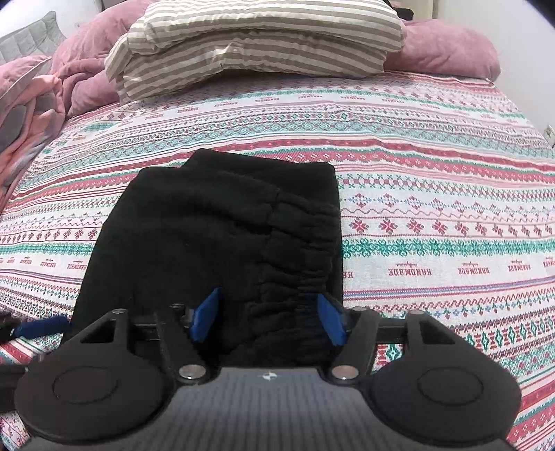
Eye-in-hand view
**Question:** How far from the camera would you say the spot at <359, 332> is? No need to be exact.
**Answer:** 76 mm

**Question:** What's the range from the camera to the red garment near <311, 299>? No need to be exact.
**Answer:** Red garment not visible

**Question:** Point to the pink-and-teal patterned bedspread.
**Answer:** <433, 194>

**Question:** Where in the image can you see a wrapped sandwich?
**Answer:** Wrapped sandwich not visible

